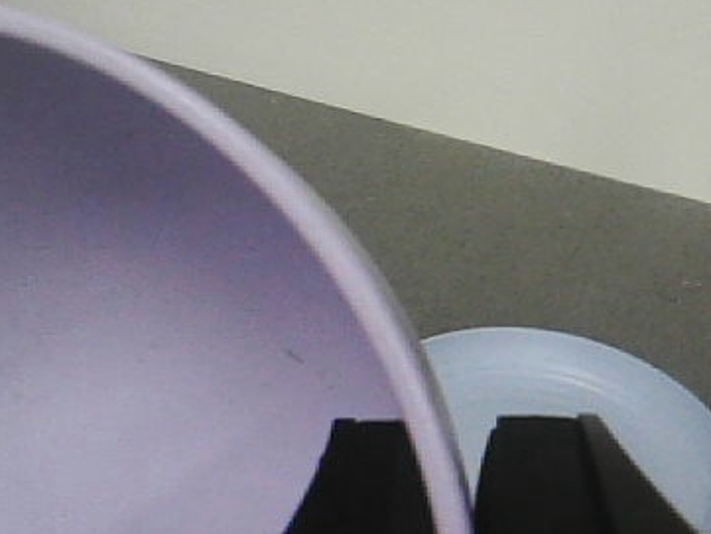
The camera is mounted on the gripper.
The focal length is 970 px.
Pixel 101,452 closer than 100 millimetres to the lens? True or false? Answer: false
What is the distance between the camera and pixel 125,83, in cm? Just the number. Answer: 11.1
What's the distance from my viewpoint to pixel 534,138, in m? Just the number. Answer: 0.891
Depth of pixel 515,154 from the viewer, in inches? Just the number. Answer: 35.5
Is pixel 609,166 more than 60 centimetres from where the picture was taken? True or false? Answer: true
